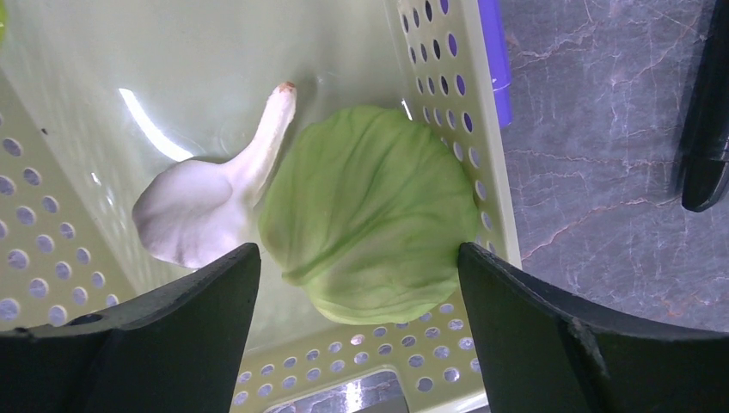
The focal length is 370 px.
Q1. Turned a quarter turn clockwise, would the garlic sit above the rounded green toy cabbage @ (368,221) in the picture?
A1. Yes.

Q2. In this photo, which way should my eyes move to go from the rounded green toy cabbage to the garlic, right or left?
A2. Left.

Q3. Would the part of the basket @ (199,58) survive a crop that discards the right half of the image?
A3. Yes.

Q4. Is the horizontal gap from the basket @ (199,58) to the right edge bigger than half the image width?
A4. Yes.

